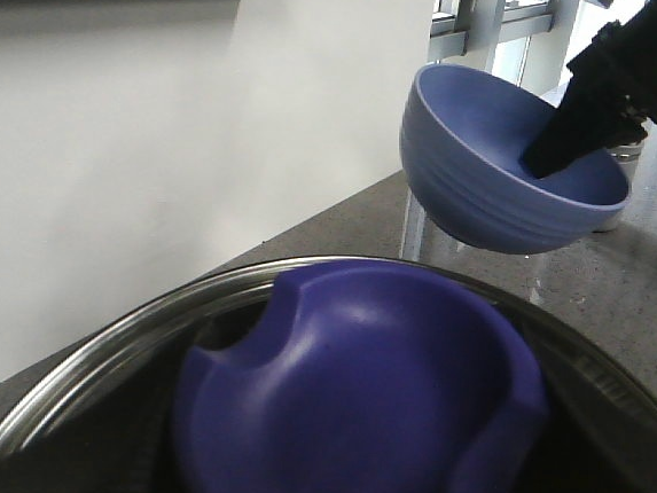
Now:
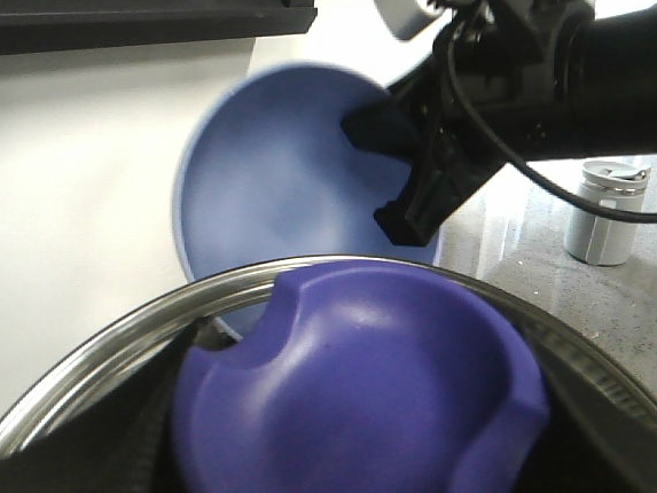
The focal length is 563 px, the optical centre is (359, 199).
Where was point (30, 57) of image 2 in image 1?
out of view
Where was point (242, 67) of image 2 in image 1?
[230, 13]
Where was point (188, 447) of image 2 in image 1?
on the gripper
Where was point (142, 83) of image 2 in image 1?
[123, 22]
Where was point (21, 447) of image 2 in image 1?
on the gripper
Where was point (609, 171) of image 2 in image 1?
hidden
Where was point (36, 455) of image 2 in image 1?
on the gripper
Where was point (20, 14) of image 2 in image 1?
out of view
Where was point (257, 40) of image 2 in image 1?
out of view
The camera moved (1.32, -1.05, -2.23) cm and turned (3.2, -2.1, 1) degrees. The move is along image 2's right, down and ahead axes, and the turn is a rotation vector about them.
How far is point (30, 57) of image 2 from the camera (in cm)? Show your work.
Match in image 1: out of view, so can't triangulate
Depth ≈ 38.3 cm
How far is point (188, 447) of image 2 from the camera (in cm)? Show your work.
Match in image 1: it moves with the camera, so can't triangulate
Depth ≈ 8.0 cm
